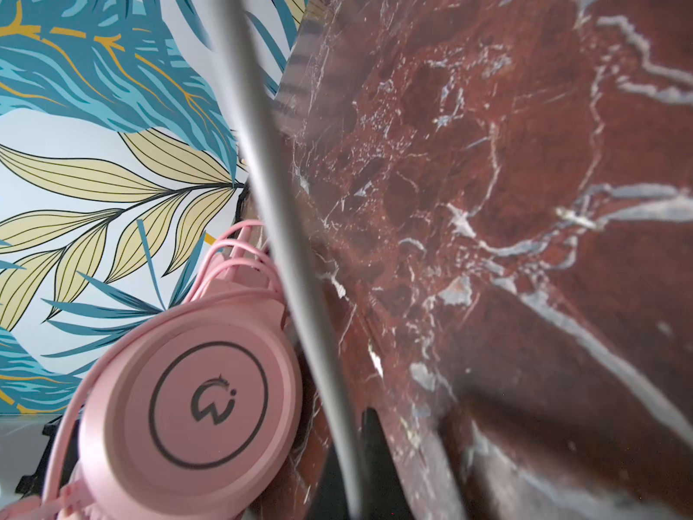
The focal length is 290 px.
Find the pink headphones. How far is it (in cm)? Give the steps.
Location: (192, 407)
Edge pixels: (105, 352), (261, 492)
Span in the image = √((261 − 105)² + (492 − 352)²) = 210 px
Real span ≈ 9.4 cm
Depth = focal length × real span / span in the image = 290 × 9.4 / 210 = 13.0 cm
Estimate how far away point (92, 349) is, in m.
0.587
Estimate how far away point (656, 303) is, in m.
0.064
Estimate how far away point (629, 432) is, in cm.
6.2
